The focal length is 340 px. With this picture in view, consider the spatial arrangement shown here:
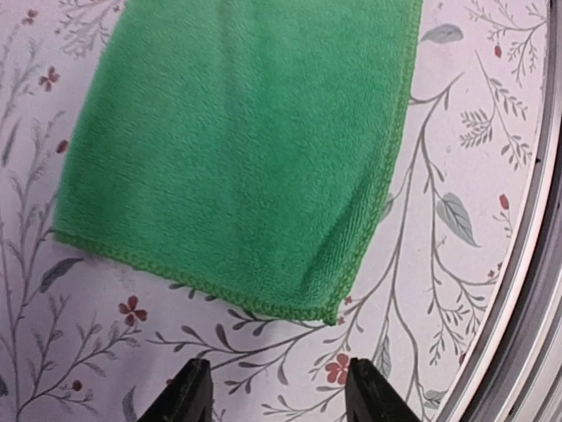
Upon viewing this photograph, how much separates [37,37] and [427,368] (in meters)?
0.286

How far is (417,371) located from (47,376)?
7.99 inches

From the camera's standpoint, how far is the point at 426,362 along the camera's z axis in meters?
0.154

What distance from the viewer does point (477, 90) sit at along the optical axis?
155mm

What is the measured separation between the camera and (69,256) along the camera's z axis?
149mm

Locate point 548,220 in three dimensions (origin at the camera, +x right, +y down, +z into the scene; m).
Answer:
(0.156, 0.006, 0.158)

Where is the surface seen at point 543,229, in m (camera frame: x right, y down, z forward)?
(0.151, 0.011, 0.157)

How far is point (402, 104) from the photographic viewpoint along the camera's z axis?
152 mm

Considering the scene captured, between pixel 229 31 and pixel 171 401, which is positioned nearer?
pixel 171 401

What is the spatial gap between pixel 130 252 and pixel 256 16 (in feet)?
0.425

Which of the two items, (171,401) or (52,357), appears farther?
(52,357)

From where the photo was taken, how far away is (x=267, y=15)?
5.95 inches

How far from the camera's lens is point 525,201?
15.6 centimetres

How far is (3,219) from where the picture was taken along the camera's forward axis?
0.147 metres

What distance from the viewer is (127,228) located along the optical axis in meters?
0.148

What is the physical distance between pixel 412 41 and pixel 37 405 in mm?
298

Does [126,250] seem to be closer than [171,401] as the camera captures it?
No

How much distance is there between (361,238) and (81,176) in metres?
0.137

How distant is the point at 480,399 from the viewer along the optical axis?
15.6 centimetres

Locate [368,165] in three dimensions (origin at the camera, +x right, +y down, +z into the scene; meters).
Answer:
(0.040, -0.020, 0.151)

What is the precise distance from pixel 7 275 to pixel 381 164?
208 mm
